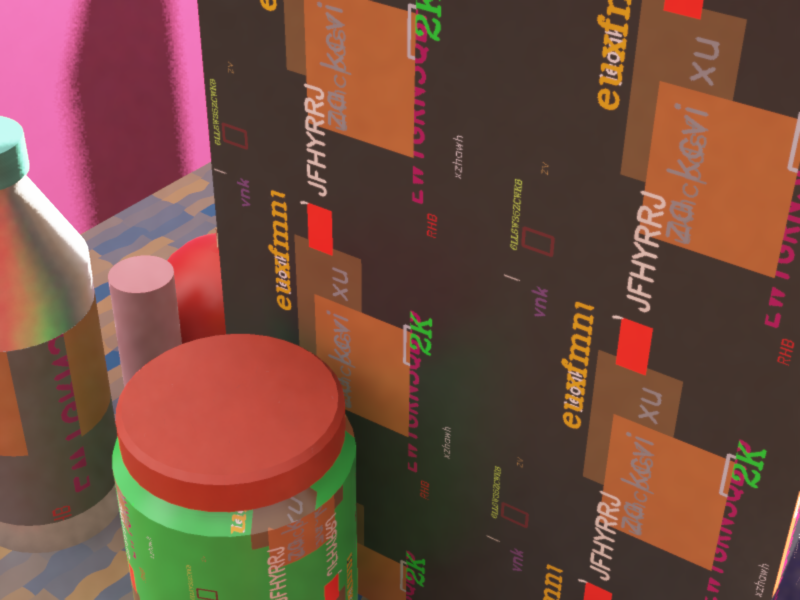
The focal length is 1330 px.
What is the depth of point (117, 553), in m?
0.513
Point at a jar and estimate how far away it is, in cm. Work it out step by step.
Pixel: (237, 474)
Edge pixels: (113, 467), (355, 467)
Apparent span = 355 - 113 = 242 px
Actual span ≈ 7.5 cm
Depth = focal length * actual span / apparent span = 1330 * 7.5 / 242 = 41.2 cm
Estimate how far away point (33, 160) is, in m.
1.108
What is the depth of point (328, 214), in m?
0.402
